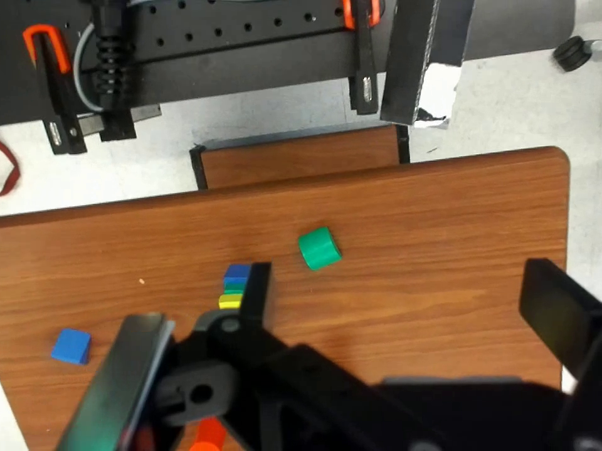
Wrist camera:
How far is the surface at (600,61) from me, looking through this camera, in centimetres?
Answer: 102.5 centimetres
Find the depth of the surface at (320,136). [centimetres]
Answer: 104.9 centimetres
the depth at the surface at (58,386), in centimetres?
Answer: 50.6 centimetres
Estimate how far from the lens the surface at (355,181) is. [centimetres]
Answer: 41.7 centimetres
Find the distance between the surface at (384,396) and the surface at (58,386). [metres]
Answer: 0.525 metres
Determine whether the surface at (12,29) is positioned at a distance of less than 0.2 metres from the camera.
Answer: No
